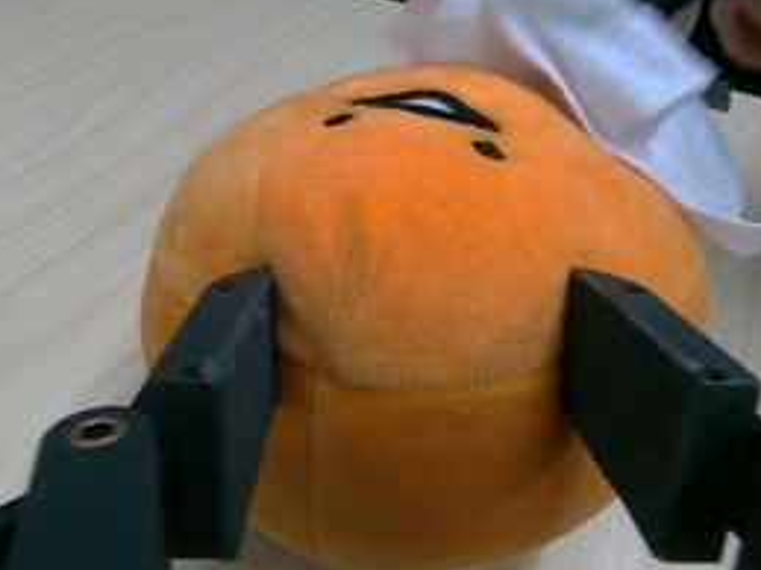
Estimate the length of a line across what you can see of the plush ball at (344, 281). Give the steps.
Physical size ≈ 7.3 cm
Endpoints: (178, 190), (559, 400)
Size in pixels = √((559 − 178)² + (400 − 190)²) = 435 px
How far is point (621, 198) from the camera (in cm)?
10.5
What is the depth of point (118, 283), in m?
0.225
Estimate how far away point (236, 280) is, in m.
0.088
